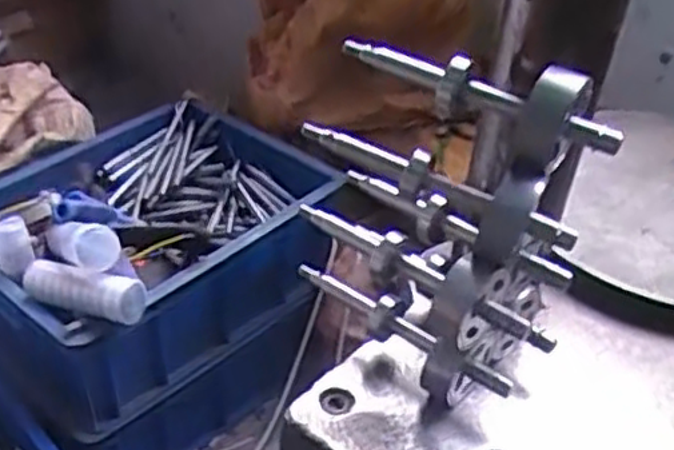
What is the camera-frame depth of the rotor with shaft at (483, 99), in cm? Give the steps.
Edges: (361, 62), (618, 130)
Real size parallel to the image plane ≈ 14.6 cm
Size in the image = sqrt((618 - 361)^2 + (130 - 62)^2) = 266 px
Focal length ≈ 830 px
Distance from the camera = focal length * real size / size in the image = 830 * 14.6 / 266 = 45.6 cm
